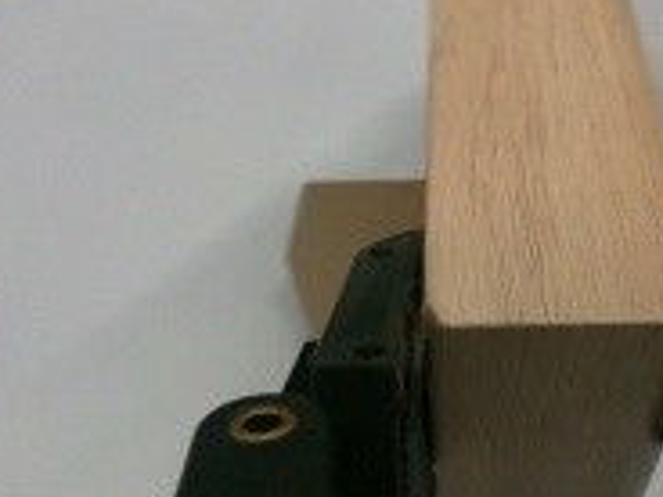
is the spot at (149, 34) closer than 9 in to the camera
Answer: No.
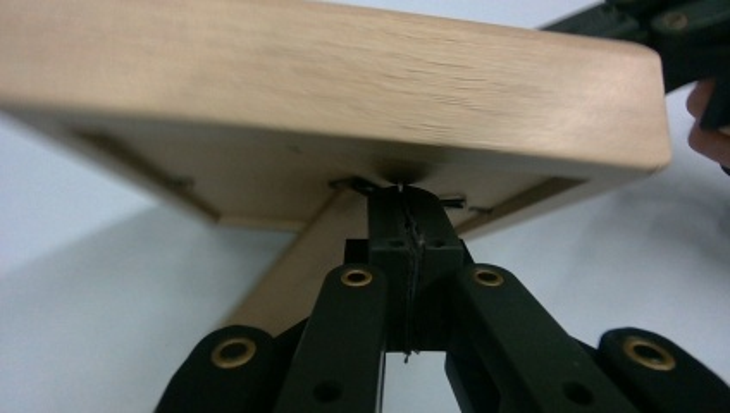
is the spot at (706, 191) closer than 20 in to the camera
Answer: Yes.
